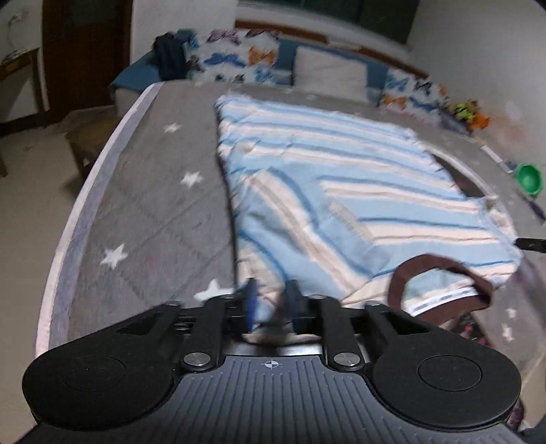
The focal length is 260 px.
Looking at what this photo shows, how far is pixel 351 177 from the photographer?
0.294 metres

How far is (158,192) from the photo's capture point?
0.747 ft

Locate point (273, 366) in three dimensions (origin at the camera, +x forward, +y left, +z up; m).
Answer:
(0.060, -0.001, -0.037)

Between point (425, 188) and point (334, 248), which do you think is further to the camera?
point (425, 188)

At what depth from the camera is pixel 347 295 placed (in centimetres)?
17.4

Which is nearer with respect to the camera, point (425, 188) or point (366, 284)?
point (366, 284)

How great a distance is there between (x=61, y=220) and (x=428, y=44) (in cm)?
345.8

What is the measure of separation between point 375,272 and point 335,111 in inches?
15.87

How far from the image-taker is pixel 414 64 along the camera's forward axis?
2.140 m

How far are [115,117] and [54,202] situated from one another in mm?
600

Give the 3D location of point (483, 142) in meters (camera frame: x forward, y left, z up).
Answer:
(1.357, -1.606, 0.624)

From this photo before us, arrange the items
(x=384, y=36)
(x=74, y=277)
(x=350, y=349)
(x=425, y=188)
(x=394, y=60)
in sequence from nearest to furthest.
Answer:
1. (x=350, y=349)
2. (x=74, y=277)
3. (x=425, y=188)
4. (x=394, y=60)
5. (x=384, y=36)

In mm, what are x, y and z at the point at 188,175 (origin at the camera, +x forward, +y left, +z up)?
(253, 85, 52)

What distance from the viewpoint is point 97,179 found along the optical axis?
8.84 inches

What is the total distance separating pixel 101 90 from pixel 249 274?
7.864 feet

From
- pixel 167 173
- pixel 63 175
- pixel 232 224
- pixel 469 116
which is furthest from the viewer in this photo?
pixel 469 116

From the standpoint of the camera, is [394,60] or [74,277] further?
[394,60]

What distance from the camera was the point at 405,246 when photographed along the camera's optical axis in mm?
229

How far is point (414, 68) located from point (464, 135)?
1.014m

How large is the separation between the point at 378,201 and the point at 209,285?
0.206 metres

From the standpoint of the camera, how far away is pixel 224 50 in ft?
4.357

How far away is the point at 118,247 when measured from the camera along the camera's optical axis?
6.98 inches

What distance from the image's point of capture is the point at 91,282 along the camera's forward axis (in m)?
0.151
